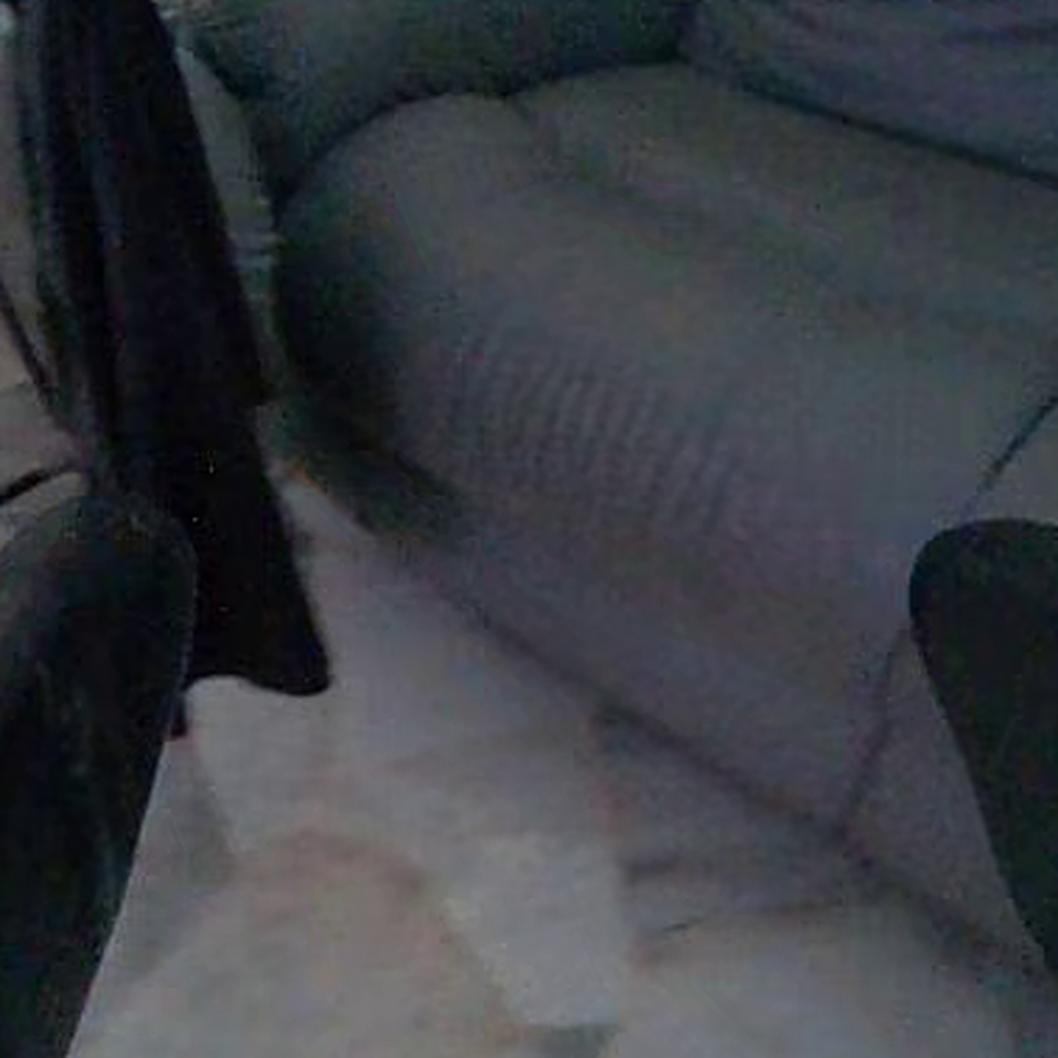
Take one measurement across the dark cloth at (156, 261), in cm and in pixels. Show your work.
Physical size ≈ 10.3 cm
Opposite edges: (41, 288), (227, 246)
Size in the image = √((227 - 41)² + (288 - 246)²) = 191 px
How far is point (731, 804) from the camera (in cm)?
86.1
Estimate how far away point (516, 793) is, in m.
0.868
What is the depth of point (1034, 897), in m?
0.081
